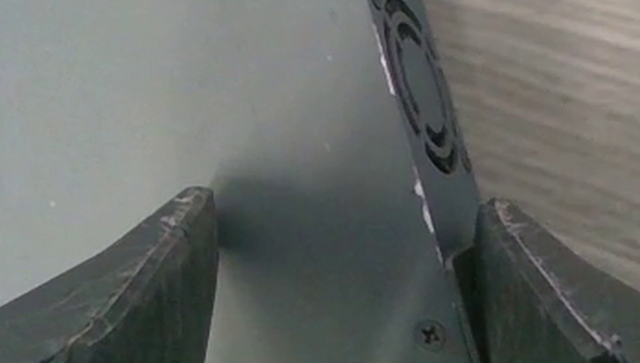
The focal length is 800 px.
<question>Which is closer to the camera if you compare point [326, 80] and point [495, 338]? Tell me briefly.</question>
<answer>From the camera's viewpoint, the closer of point [326, 80] and point [495, 338] is point [495, 338].</answer>
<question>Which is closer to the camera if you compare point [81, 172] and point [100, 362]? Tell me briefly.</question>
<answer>From the camera's viewpoint, the closer of point [81, 172] and point [100, 362] is point [100, 362].</answer>
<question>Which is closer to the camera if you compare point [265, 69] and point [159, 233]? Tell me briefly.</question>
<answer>From the camera's viewpoint, the closer of point [265, 69] and point [159, 233] is point [159, 233].</answer>
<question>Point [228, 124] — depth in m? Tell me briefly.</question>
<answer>From the viewpoint of this photo, point [228, 124] is 0.153 m away.</answer>
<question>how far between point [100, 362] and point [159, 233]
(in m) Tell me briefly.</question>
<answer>The distance from point [100, 362] to point [159, 233] is 0.041 m.</answer>
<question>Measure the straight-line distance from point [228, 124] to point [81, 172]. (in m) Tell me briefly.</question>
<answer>Point [228, 124] and point [81, 172] are 0.036 m apart.</answer>
